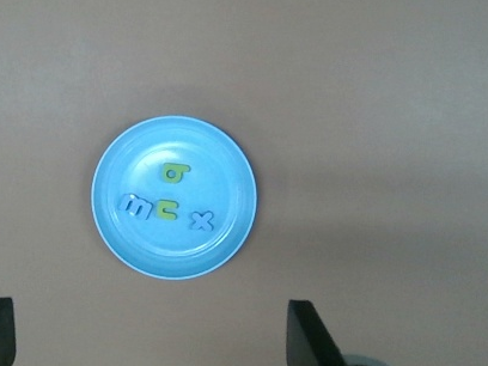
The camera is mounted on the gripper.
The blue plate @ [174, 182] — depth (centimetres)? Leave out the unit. 57.8
